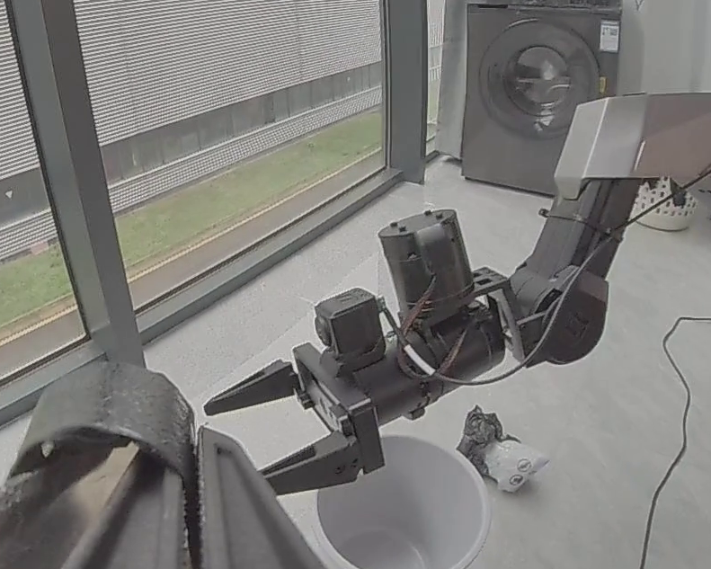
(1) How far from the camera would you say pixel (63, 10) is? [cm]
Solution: 59.4cm
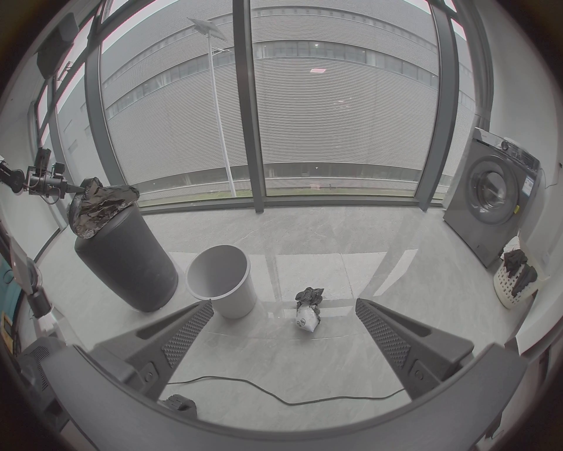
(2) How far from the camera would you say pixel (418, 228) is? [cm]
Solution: 91.3cm
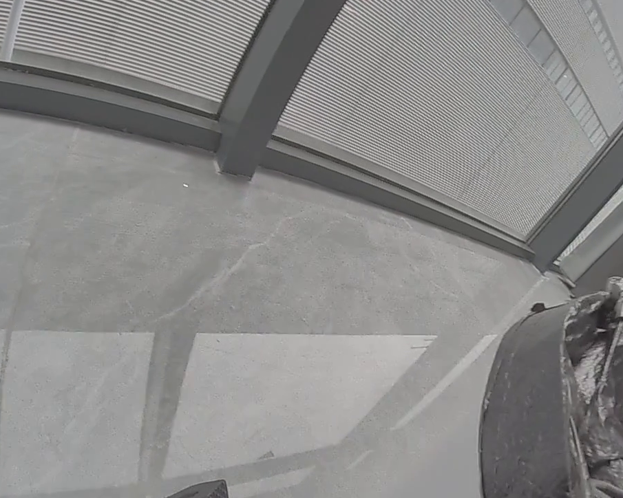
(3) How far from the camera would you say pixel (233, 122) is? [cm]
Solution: 68.3cm
